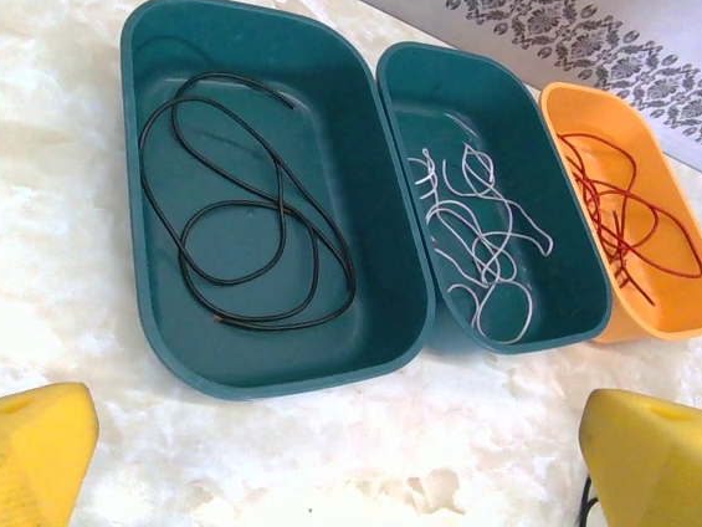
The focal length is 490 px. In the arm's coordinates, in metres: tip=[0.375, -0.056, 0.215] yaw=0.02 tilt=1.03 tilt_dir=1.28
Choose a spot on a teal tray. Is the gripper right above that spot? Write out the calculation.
Teal tray: at (336, 142)
Where the gripper would land: (159, 464)
Error right in the image ≈ 0.087 m
Error up in the image ≈ 0.225 m
Image right, in the arm's axes = (cos(yaw), sin(yaw)) = (cos(0.02), sin(0.02)) = (1.000, 0.020)
Image up, in the arm's axes = (-sin(yaw), cos(yaw)) = (-0.020, 1.000)
Move = error right · image right + error up · image up = 0.087 · (1.000, 0.020) + 0.225 · (-0.020, 1.000) = (0.082, 0.227) m
Goal = tip + move = (0.375, -0.056) + (0.082, 0.227) = (0.457, 0.171) m
Length of the move = √(0.082² + 0.227²) = 0.241 m
Lined up (within 0.02 m)? 0.241 ≥ 0.02, so no
